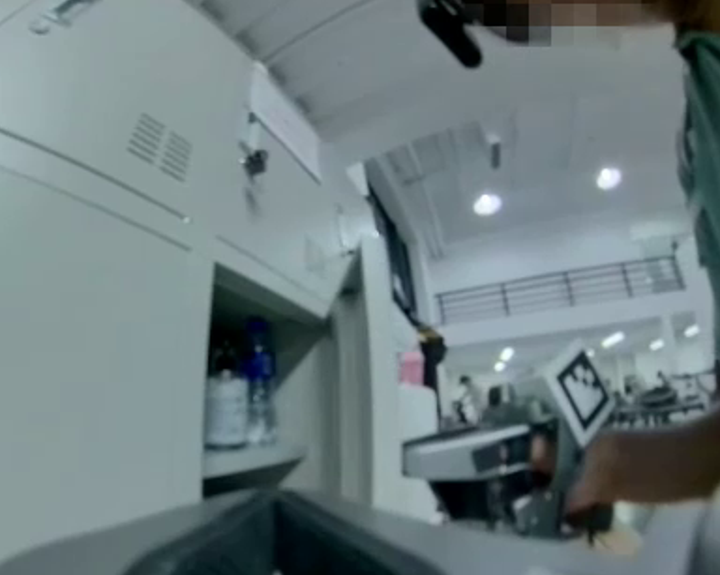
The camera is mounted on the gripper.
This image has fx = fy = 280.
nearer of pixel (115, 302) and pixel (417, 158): pixel (115, 302)
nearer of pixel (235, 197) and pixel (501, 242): pixel (235, 197)
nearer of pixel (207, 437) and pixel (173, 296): pixel (173, 296)
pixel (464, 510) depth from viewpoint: 213 mm
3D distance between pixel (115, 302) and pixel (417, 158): 5328 mm
